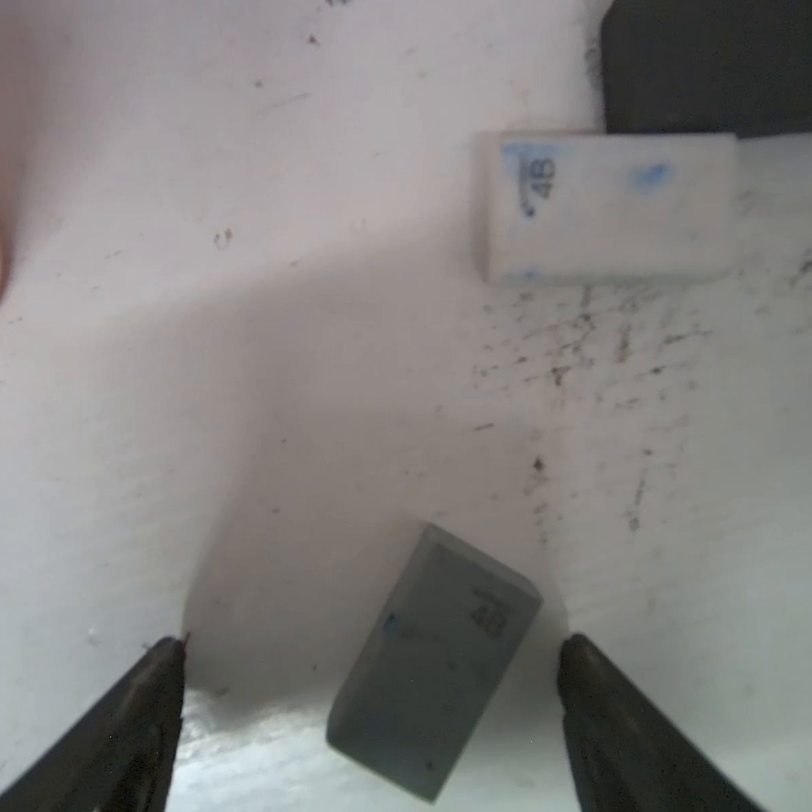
Q: How far forward until the jaws are level with the white eraser? Round it.
A: 3 cm
Q: Find the gripper displacement, left-right and up-down in the camera view, that aligns it with the white eraser. Round it.
A: 4 cm to the right, then 8 cm up
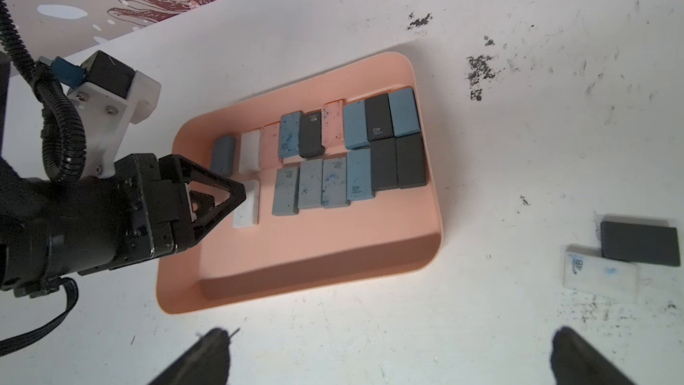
Q: How far forward until the jaws are level with the white eraser at (601,276)? Round it.
A: 11 cm
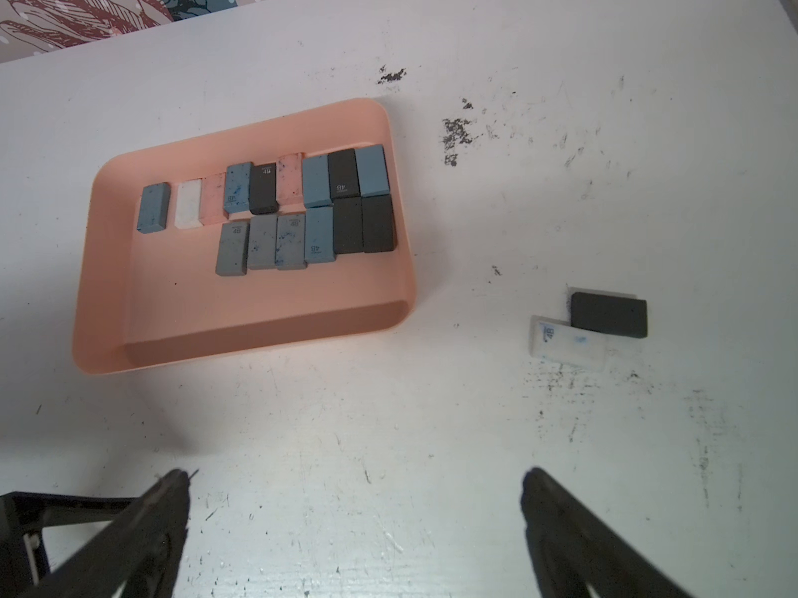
Q: How far forward until the jaws are level with the white eraser at (569,345)? Round it.
A: 13 cm
